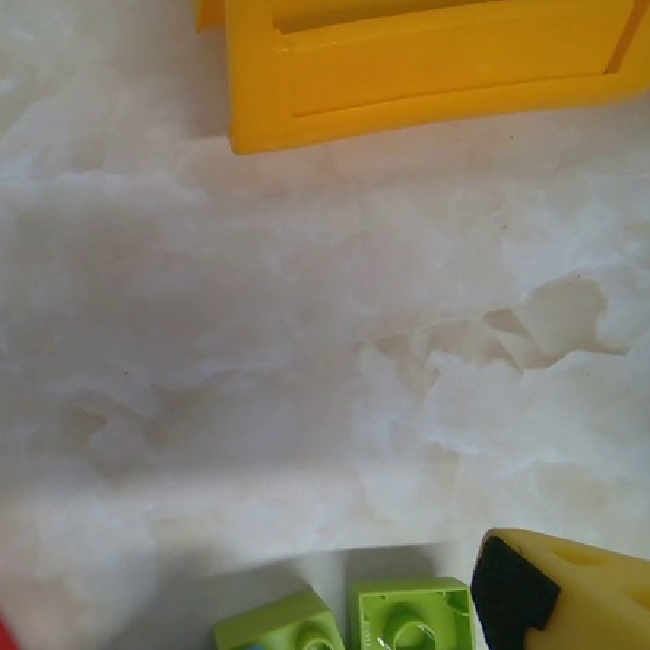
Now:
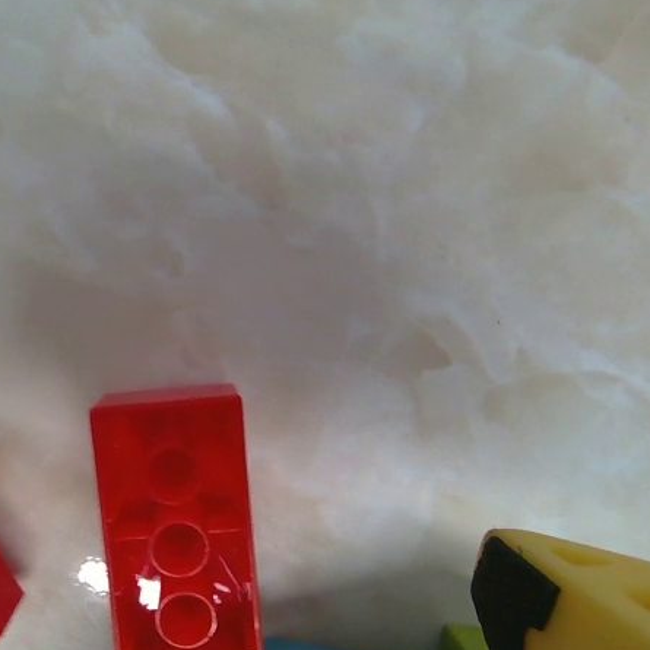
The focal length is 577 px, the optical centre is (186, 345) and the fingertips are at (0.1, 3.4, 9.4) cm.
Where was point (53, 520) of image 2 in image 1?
out of view
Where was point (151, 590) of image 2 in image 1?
out of view
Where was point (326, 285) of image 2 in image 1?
out of view
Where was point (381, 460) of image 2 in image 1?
[93, 520]
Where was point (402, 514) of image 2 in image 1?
[131, 554]
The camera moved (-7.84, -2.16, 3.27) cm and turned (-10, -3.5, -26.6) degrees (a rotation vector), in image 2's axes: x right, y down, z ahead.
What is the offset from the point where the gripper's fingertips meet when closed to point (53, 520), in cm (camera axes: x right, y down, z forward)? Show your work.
Same point in image 1: out of view, so can't triangulate
Estimated depth ≈ 14.4 cm
Right of the camera = (x − centre x) × depth ÷ focal length = (53 − 186) × 14.4 ÷ 577 = -3.3 cm
Down from the camera = (y − centre y) × depth ÷ focal length = (520 − 345) × 14.4 ÷ 577 = 4.4 cm
From the fingertips = (right, down, depth) − fingertips = (-3.3, 4.4, 14.4) − (0.1, 3.4, 9.4) = (-3.4, 1.0, 5.0) cm
Between the fingers? no
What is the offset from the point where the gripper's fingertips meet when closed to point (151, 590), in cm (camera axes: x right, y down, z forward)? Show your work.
Same point in image 1: out of view, so can't triangulate
Estimated depth ≈ 12.3 cm
Right of the camera = (x − centre x) × depth ÷ focal length = (151 − 186) × 12.3 ÷ 577 = -0.7 cm
Down from the camera = (y − centre y) × depth ÷ focal length = (590 − 345) × 12.3 ÷ 577 = 5.2 cm
From the fingertips = (right, down, depth) − fingertips = (-0.7, 5.2, 12.3) − (0.1, 3.4, 9.4) = (-0.8, 1.8, 2.9) cm
Between the fingers? no
